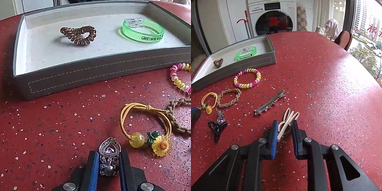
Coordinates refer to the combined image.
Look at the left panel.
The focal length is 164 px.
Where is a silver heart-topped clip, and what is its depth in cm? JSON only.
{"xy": [109, 157], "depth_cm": 12.4}
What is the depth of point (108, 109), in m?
0.166
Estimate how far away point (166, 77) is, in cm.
20.3
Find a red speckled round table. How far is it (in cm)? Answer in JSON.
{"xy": [1, 133], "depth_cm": 14.2}
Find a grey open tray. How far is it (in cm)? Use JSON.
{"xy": [107, 70], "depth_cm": 17.8}
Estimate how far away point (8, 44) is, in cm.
24.7
